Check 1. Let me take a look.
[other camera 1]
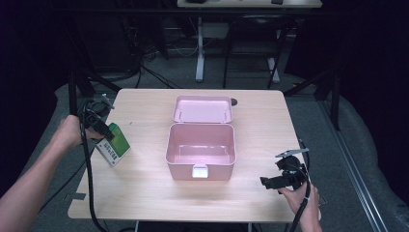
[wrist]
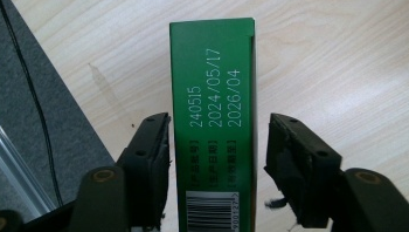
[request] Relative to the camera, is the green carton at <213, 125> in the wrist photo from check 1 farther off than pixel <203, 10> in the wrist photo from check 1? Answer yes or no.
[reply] no
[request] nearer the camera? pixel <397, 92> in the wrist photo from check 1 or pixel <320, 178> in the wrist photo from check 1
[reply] pixel <320, 178> in the wrist photo from check 1
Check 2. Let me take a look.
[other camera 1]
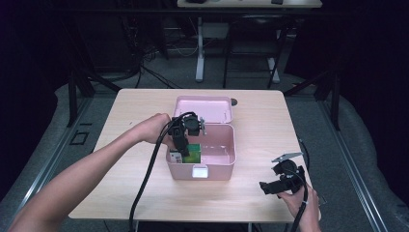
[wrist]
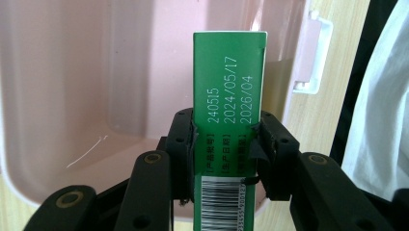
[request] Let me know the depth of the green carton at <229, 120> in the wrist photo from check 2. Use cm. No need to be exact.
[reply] 9 cm
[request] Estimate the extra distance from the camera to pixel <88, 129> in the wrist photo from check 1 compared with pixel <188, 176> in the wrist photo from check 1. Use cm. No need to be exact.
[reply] 80 cm
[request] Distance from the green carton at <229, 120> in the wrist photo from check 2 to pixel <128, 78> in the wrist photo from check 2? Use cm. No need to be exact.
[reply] 18 cm
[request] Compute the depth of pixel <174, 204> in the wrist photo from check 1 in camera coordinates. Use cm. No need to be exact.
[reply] 25 cm
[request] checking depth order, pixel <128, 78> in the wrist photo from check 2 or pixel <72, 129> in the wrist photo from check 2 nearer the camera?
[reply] pixel <72, 129> in the wrist photo from check 2
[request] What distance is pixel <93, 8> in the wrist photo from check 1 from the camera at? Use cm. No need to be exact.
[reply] 22 cm
